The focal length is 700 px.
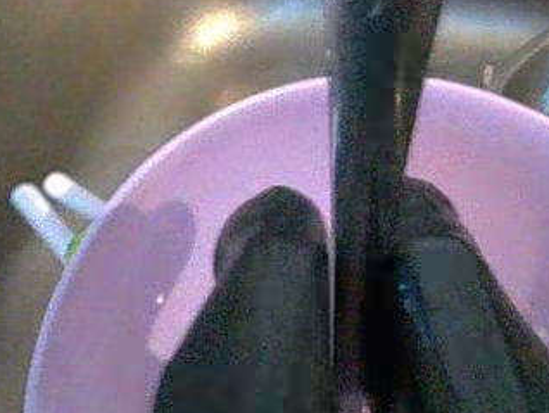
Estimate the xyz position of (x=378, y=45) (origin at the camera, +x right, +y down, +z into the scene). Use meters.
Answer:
(0.010, -0.015, 0.066)

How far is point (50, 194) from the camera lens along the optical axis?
269mm

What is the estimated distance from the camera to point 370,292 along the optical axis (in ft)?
0.255

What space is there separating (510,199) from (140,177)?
0.244ft

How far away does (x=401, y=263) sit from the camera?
0.074 meters

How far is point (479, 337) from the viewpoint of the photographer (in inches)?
2.55

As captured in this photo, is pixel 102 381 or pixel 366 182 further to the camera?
pixel 102 381

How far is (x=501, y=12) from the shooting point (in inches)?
11.35

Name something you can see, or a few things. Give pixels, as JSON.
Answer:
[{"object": "purple plate", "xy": [542, 327]}]

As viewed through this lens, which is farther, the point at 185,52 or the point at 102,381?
the point at 185,52

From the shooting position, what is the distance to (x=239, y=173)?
0.483ft

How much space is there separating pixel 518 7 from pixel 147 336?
220mm

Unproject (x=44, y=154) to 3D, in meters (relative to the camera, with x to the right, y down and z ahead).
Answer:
(-0.090, -0.021, 0.272)

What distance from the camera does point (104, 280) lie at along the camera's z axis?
0.137 metres

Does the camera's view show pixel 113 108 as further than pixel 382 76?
Yes

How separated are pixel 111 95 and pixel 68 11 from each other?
0.039 meters

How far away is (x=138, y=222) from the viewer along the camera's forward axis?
14.0cm

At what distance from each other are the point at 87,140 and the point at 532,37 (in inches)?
7.19
